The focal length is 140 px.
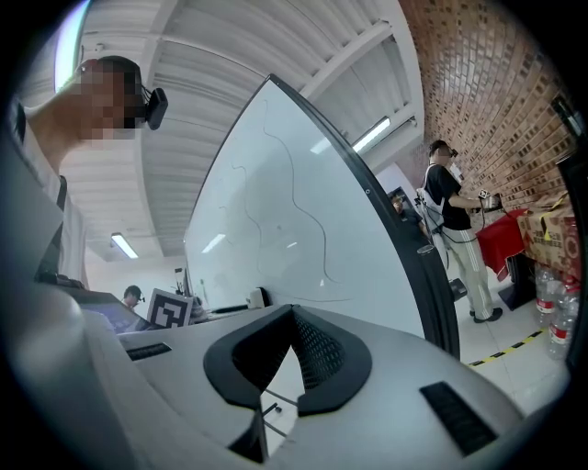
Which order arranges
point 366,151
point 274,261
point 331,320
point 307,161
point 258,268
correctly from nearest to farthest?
point 331,320, point 307,161, point 274,261, point 258,268, point 366,151

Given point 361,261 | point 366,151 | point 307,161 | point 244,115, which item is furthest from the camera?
point 366,151

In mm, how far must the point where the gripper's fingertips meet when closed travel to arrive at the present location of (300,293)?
129

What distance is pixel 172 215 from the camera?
2211 millimetres

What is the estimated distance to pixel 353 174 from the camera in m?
0.17

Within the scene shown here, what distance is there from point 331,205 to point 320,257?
78 mm

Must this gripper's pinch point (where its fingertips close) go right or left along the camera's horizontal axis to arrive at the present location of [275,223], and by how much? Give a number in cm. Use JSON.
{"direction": "left", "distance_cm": 2.9}

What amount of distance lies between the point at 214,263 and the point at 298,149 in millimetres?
490

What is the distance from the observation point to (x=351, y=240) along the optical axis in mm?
173

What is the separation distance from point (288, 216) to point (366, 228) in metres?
0.13

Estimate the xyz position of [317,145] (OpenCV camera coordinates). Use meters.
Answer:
(0.039, -0.144, 0.203)

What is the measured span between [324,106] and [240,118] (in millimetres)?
1773

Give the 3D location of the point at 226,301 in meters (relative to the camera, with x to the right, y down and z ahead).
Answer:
(-0.235, 0.238, 0.429)

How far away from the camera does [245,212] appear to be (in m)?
0.33

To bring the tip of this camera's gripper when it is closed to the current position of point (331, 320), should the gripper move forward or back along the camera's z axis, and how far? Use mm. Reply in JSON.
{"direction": "back", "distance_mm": 24}

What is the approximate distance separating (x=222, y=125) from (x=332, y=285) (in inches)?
77.42

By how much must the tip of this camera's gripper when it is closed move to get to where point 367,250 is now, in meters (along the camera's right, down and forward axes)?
(0.098, -0.032, 0.054)

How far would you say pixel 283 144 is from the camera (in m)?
0.25

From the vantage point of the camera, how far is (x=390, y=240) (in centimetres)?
14.3

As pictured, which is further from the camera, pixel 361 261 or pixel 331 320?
pixel 361 261

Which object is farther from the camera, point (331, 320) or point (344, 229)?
point (344, 229)

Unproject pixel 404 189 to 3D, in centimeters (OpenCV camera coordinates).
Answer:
(258.0, -102.7, 264.4)

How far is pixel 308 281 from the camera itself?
0.21 m

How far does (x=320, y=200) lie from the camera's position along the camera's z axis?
0.664 feet

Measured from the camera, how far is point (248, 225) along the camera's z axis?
1.062ft

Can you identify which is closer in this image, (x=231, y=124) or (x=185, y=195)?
(x=231, y=124)

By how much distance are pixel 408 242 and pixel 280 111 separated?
1.173 ft
